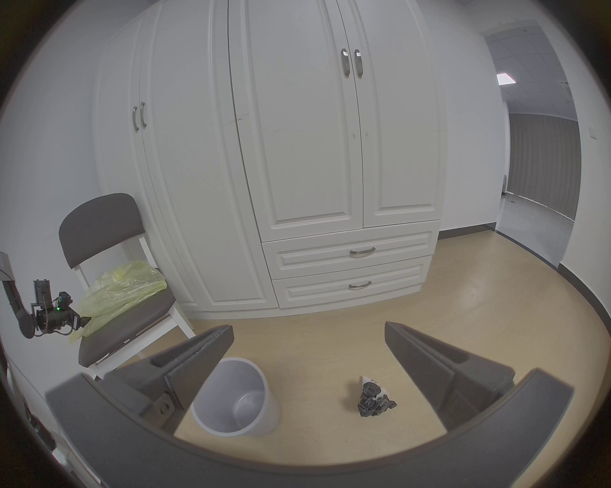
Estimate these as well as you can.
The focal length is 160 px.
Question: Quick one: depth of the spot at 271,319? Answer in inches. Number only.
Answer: 32.4

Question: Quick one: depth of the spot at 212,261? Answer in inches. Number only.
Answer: 25.6

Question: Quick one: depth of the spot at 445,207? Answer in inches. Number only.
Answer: 45.9

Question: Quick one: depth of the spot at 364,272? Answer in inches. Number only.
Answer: 28.3

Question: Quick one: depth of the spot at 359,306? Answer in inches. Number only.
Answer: 32.6

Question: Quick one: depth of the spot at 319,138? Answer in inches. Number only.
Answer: 18.6

